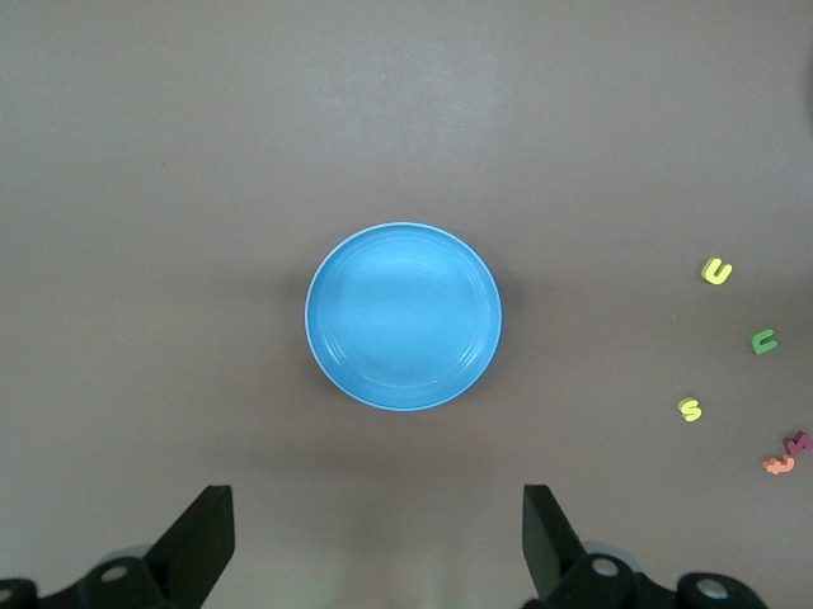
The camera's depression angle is 76°.
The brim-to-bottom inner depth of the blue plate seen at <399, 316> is 0.019 m.
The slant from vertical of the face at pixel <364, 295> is 89°.
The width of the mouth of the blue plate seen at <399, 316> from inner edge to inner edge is 0.185 m.
